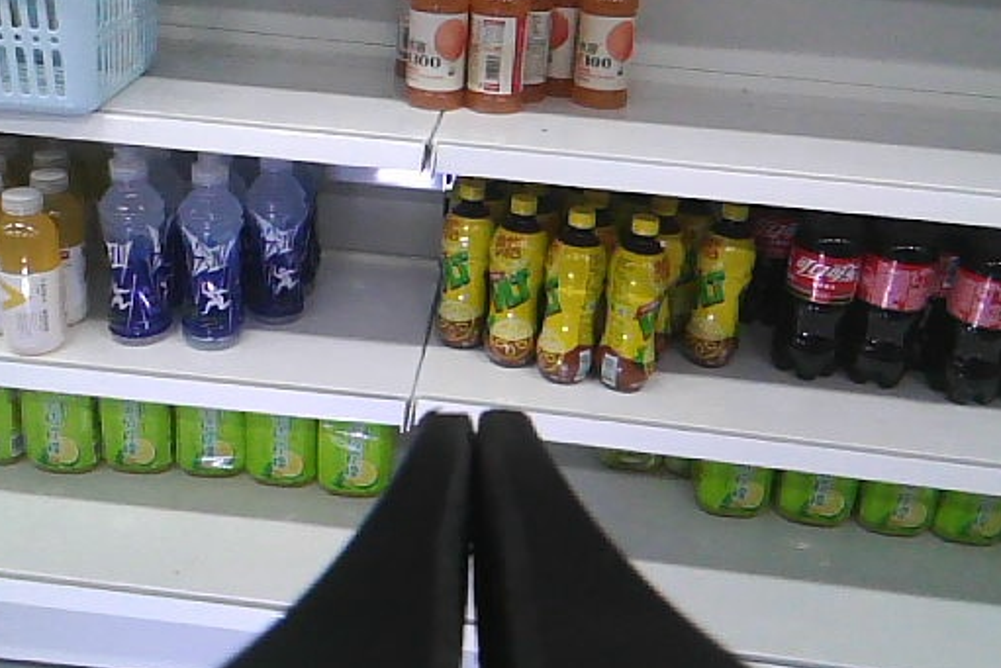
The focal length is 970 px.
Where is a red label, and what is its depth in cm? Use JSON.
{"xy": [823, 279], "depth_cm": 105.2}
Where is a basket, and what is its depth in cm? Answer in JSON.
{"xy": [36, 6], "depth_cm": 87.7}
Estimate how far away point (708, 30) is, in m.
1.094
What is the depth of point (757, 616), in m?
1.153
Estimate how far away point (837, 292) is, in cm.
110.5
